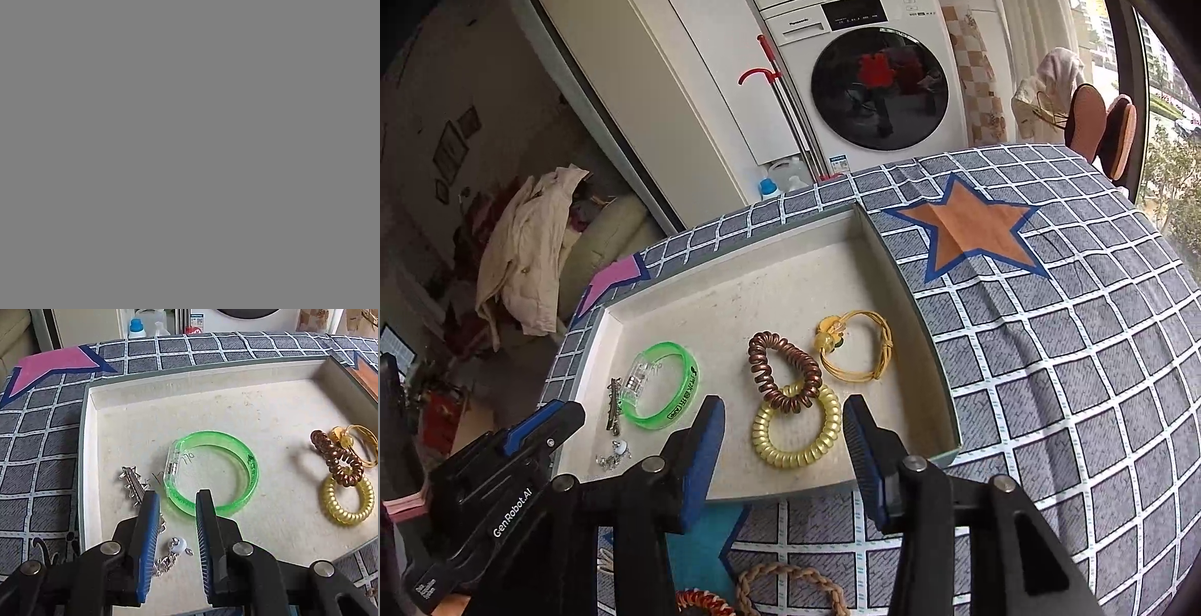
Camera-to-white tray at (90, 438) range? Approximately 8.7 in.
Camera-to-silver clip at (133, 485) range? Approximately 7.9 in.
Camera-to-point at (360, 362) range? Approximately 13.3 in.
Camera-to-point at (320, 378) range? Approximately 11.7 in.
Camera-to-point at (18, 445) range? Approximately 9.4 in.
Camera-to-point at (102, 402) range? Approximately 9.9 in.
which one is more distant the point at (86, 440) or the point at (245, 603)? The point at (86, 440).
